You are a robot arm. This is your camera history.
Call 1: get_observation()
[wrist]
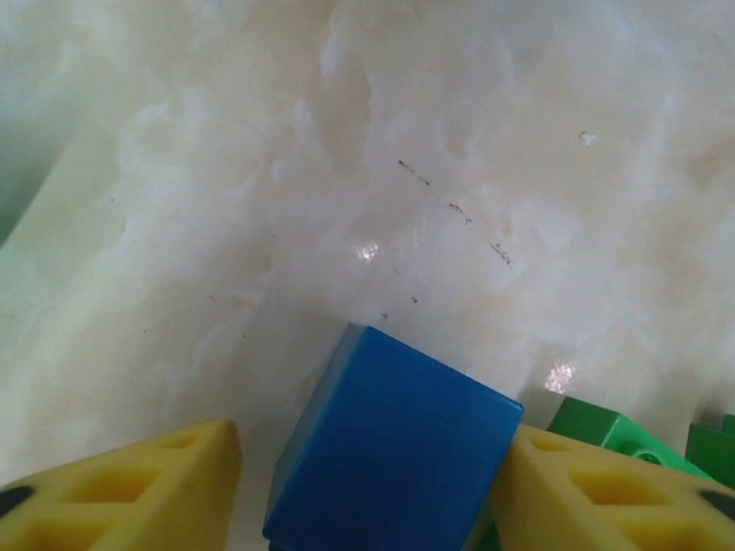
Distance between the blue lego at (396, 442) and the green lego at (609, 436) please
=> ~50 mm
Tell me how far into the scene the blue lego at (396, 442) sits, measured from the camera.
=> ~74 mm
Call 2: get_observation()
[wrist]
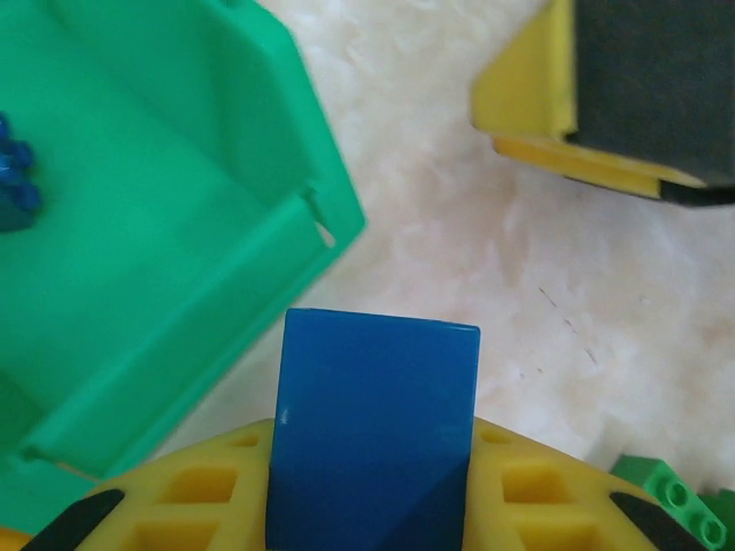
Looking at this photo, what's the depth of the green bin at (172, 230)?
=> ~164 mm
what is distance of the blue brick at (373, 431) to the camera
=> ~69 mm
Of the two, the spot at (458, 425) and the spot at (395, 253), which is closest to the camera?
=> the spot at (458, 425)
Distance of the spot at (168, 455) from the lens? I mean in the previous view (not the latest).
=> ~74 mm
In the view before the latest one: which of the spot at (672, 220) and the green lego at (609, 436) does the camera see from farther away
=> the spot at (672, 220)
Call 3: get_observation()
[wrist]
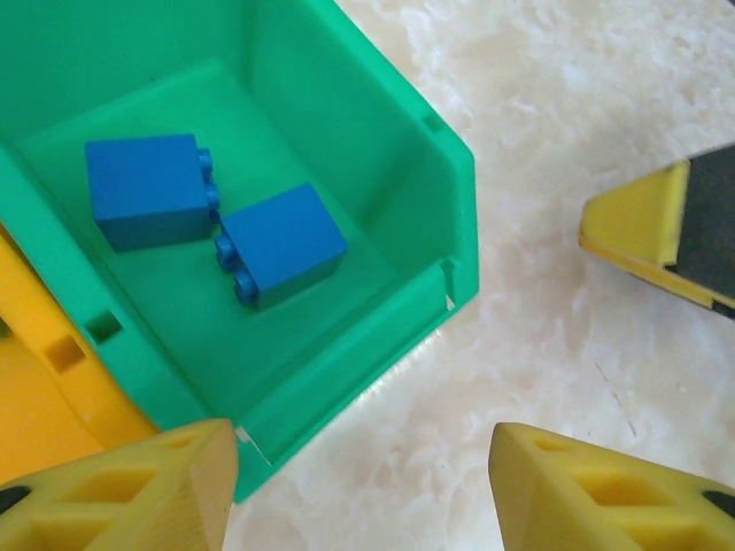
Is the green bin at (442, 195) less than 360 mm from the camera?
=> yes
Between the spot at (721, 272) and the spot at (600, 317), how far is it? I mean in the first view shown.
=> ~38 mm
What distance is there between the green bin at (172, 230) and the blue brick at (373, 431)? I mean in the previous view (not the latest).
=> ~126 mm
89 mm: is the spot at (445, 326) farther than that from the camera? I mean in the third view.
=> yes
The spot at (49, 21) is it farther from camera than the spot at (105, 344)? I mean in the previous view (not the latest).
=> yes
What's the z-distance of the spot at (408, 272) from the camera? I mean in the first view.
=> ~110 mm
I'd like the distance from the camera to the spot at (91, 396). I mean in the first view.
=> ~100 mm
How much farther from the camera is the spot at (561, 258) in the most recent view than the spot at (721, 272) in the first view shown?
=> 119 mm
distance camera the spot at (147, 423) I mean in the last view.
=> ~106 mm
